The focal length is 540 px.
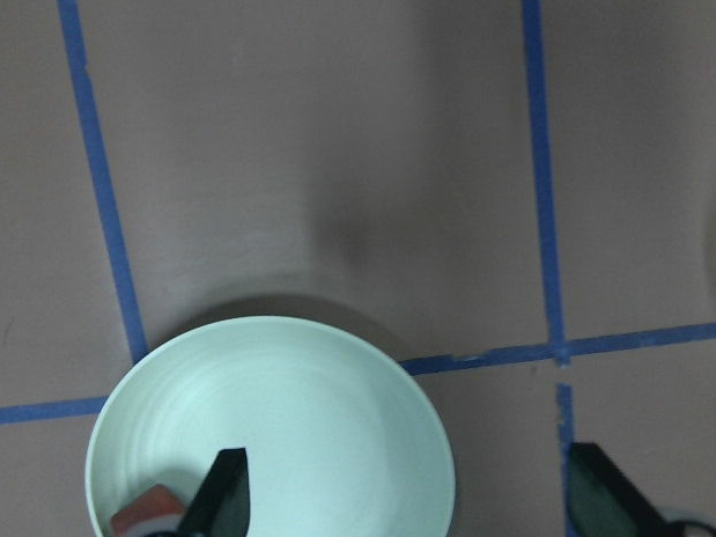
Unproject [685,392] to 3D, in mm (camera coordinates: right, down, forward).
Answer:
(197, 75, 320)

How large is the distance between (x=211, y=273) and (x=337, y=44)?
141mm

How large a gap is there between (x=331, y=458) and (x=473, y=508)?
0.095 meters

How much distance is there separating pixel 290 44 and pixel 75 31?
11.1cm

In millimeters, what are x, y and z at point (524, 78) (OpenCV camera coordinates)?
(90, -103, 289)

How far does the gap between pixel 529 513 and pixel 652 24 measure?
291 millimetres

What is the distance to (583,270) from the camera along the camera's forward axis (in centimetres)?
30.6

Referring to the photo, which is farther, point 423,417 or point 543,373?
point 543,373

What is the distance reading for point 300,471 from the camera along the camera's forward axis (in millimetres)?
316

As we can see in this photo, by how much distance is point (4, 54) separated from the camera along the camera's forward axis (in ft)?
0.917

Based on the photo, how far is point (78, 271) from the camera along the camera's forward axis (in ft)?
0.979

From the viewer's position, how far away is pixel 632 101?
292 millimetres

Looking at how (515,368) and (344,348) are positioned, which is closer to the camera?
(344,348)

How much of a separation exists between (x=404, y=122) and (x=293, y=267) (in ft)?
0.330

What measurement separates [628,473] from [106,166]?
354mm

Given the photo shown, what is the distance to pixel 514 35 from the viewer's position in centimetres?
28.5

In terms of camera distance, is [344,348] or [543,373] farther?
[543,373]

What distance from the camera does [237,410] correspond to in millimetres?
309

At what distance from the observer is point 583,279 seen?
0.307m

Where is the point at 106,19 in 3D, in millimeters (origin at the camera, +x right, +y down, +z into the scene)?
(-130, -129, 278)

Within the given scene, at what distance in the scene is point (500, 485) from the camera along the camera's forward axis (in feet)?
1.071
